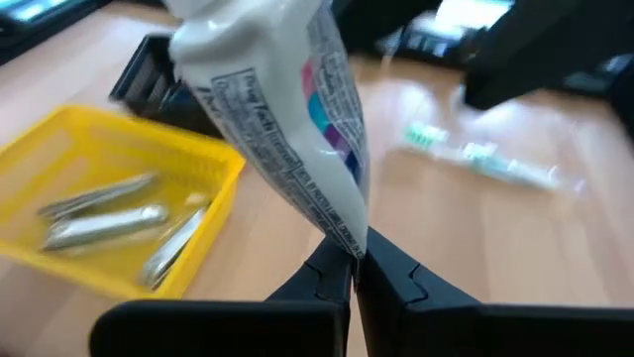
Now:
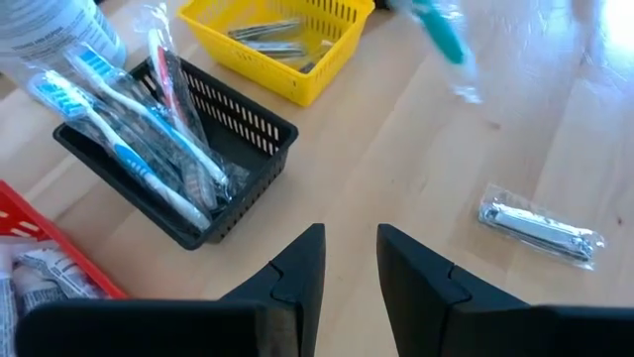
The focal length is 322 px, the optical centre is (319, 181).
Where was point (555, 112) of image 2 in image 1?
[480, 240]
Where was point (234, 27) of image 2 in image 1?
[50, 199]
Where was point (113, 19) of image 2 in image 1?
out of view
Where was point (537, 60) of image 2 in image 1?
[441, 179]
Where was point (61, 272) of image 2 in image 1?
out of view
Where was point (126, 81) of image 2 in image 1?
out of view
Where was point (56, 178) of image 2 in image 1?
out of view
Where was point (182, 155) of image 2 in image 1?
out of view
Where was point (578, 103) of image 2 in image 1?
[496, 223]
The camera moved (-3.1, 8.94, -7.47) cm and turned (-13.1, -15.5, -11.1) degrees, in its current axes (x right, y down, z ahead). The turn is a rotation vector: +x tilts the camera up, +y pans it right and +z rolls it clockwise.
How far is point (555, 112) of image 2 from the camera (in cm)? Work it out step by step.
Same point in image 1: (480, 240)
Lens distortion: small
Corrected for the turn = (480, 240) rotated by (13.1, 15.5, 11.1) degrees = (591, 214)
Parallax in y = 214 − 112 = 102 px
Pixels from centre = 214 − 181 = 33 px
Depth = (focal length × move down − pixels from centre × move ahead) / parallax = (322 × 8.94 − 33 × (-7.47)) / 102 = (2878.68 − (-246.51)) / 102 = 3125.19 / 102 = 30.6 cm
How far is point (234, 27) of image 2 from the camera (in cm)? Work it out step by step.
Same point in image 1: (50, 199)
Lens distortion: small
Corrected for the turn = (50, 199) rotated by (13.1, 15.5, 11.1) degrees = (176, 90)
Parallax in y = 90 − 27 = 63 px
Pixels from centre = 90 − 181 = -91 px
Depth = (focal length × move down − pixels from centre × move ahead) / parallax = (322 × 8.94 − (-91) × (-7.47)) / 63 = (2878.68 − 679.77) / 63 = 2198.91 / 63 = 34.9 cm
